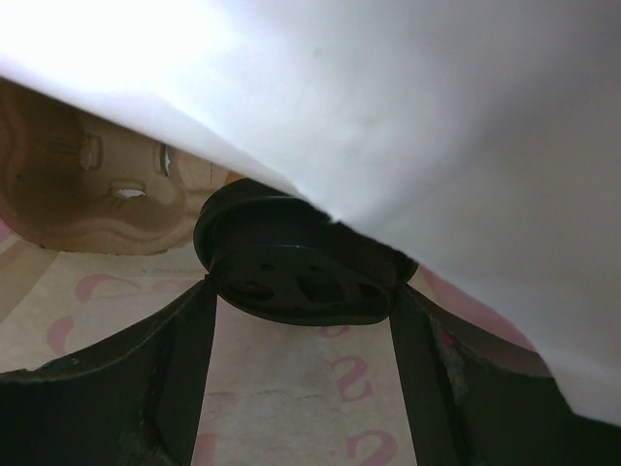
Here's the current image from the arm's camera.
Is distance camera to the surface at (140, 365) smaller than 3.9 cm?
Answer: Nope.
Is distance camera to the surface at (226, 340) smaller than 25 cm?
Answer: Yep.
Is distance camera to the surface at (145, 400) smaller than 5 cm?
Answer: Nope.
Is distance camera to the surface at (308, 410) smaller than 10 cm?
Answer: Nope.
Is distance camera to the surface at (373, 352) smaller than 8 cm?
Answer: Nope.
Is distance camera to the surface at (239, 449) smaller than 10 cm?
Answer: Nope.
